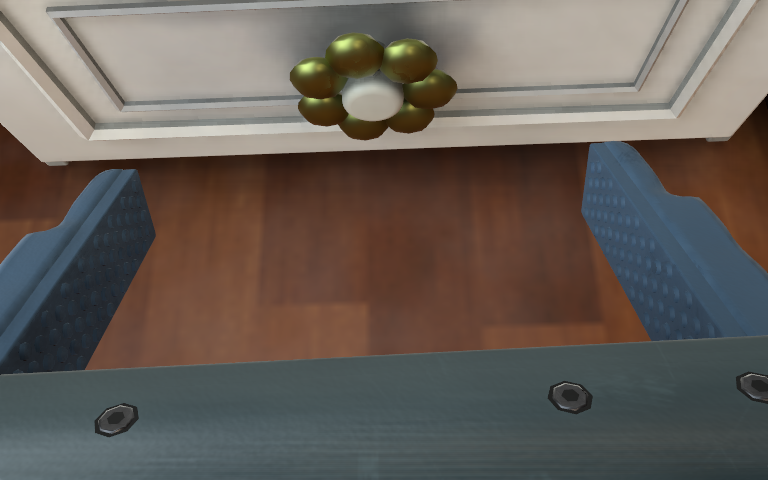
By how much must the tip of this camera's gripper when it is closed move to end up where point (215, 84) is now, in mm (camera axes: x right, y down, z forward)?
(-74, -61, 138)

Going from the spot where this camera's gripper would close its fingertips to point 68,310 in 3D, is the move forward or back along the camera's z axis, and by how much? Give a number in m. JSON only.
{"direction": "back", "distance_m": 0.042}

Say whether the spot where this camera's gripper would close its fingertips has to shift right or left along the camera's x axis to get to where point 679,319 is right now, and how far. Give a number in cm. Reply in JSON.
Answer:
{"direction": "right", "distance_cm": 5.6}

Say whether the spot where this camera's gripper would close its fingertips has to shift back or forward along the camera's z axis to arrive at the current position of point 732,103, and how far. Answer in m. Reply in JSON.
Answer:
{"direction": "forward", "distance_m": 0.161}

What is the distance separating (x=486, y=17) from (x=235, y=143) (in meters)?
0.155

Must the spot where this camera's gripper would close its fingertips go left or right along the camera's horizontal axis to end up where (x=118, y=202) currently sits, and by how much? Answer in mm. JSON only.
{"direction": "left", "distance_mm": 56}

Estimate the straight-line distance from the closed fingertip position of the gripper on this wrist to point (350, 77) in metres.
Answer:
0.108

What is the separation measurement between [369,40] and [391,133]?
0.341ft

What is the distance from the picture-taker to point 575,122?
33.7 centimetres

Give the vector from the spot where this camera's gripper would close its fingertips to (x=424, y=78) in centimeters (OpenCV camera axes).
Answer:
(2.1, -5.3, 9.6)

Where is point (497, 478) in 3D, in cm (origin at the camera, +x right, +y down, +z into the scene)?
(1.1, 2.3, 6.3)

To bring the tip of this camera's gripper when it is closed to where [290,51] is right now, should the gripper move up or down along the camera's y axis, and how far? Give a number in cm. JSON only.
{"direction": "up", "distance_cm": 7.0}

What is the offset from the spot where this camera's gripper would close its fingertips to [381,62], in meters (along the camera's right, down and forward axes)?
(0.004, -0.057, 0.088)

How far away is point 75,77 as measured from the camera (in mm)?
295

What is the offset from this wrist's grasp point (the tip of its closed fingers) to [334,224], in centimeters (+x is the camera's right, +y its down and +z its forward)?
(-2.5, 0.3, 21.9)

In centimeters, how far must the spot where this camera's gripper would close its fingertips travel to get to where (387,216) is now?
22.0

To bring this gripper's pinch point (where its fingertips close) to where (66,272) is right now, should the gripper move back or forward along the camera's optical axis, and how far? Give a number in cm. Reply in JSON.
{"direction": "back", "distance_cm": 4.1}

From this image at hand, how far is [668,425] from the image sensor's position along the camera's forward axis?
0.067m

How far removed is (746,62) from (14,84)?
338 millimetres

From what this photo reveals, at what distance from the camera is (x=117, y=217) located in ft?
0.477
